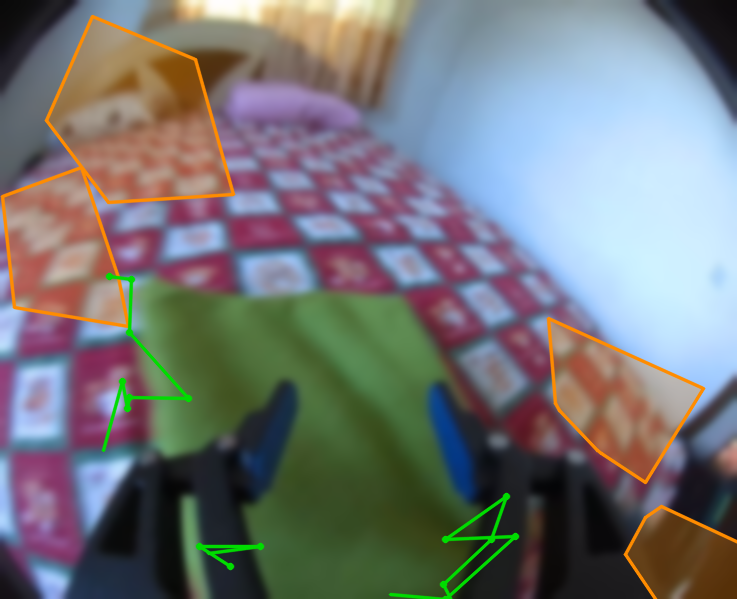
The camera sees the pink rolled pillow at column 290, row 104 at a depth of 842 millimeters.
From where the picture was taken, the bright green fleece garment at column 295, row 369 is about 193 millimeters away.
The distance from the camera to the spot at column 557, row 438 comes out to 232 millimeters.
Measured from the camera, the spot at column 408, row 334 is 243 millimeters away.
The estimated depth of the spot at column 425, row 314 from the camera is 329 millimeters.
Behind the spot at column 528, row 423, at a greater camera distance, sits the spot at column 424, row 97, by 1250 millimeters.
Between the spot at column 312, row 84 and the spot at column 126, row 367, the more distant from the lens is the spot at column 312, row 84.
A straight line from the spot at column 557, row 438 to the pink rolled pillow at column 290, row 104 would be 1224 millimeters long.
